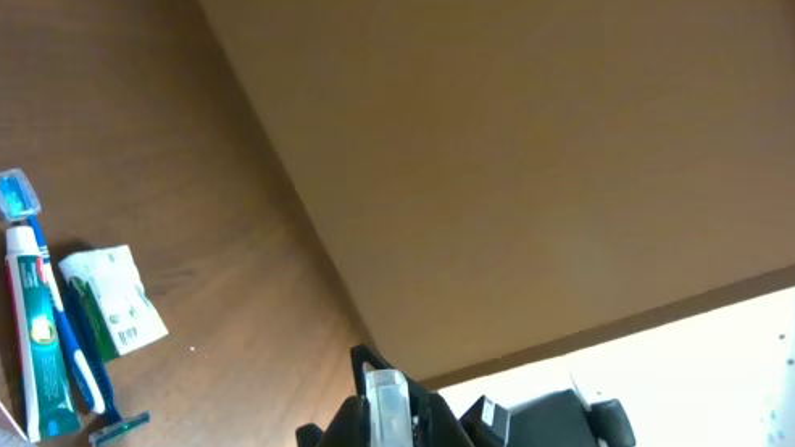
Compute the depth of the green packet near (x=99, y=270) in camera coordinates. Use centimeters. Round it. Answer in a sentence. The green packet near (x=99, y=270) has a depth from the camera of 40 cm.
